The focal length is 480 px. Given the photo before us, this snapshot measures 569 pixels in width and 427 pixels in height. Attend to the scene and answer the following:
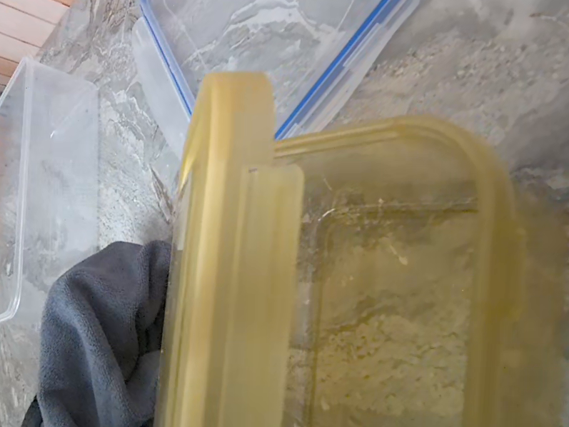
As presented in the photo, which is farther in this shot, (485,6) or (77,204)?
(77,204)

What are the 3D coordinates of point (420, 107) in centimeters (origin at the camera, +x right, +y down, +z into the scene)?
(5.1, -4.1, 22.6)

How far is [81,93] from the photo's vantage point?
0.47 meters

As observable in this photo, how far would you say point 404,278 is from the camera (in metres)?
0.20

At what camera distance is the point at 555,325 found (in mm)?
182

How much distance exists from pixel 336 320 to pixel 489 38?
0.375 feet

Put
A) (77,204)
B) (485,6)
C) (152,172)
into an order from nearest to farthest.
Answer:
(485,6)
(152,172)
(77,204)

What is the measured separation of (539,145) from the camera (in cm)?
19.7

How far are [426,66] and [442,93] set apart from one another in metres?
0.01

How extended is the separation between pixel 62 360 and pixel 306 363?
0.15 m

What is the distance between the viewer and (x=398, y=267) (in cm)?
20.0

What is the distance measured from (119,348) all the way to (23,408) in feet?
1.11

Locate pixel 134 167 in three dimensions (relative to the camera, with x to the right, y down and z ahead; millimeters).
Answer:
(-129, -37, 397)

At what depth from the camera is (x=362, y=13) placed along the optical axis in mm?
254

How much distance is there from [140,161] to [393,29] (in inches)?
8.87

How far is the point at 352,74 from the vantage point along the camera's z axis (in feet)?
0.83

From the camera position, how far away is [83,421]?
26.3 cm

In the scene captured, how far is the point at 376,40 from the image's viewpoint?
246 mm

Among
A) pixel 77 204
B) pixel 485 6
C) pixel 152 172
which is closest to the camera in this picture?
pixel 485 6

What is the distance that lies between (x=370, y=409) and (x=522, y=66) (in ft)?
0.41

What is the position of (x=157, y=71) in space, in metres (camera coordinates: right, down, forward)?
(-0.105, -0.110, 0.386)

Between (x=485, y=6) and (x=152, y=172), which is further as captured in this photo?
(x=152, y=172)

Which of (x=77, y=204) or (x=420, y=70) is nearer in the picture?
(x=420, y=70)
